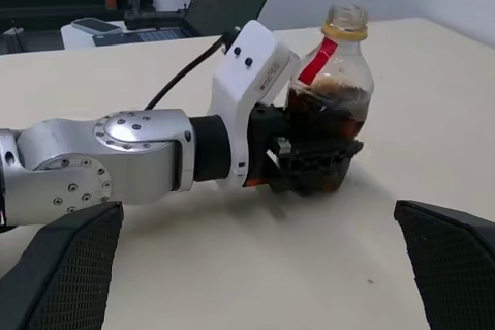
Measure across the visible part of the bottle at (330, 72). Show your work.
Physical size: about 9.7 cm
Opposite edges: (330, 10), (330, 139)
Apparent size = 139 - 10 = 129 px
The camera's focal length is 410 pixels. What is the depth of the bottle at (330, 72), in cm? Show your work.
Depth = focal length * physical size / apparent size = 410 * 9.7 / 129 = 30.8 cm
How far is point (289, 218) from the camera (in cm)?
32.8
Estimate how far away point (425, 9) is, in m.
0.769
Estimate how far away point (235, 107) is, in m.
0.270
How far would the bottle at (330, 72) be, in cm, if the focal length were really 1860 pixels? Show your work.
Depth = focal length * physical size / apparent size = 1860 * 9.7 / 129 = 139.9 cm
